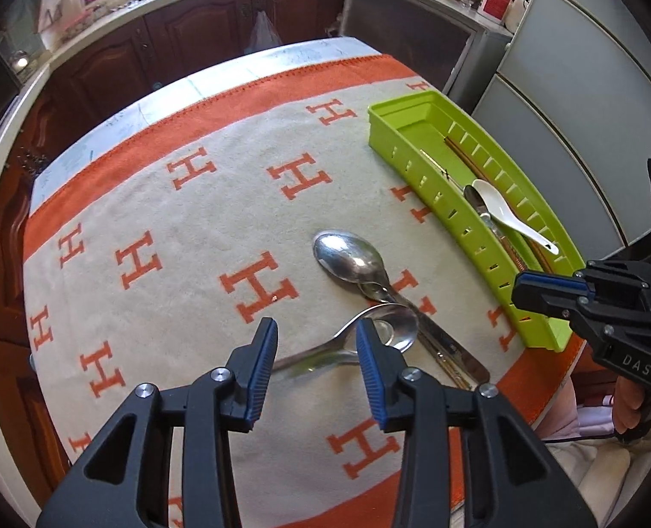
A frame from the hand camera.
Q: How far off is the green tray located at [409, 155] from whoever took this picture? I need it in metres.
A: Depth: 0.216 metres.
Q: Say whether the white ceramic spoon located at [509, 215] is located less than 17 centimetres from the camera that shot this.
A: no
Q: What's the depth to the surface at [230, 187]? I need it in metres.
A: Somewhere near 0.229 metres.
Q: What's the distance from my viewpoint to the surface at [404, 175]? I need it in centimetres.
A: That's 24.3 centimetres.
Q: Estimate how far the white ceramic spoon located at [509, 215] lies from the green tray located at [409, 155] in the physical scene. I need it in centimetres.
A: Around 13.5 centimetres.
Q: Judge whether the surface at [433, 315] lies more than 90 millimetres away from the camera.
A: yes
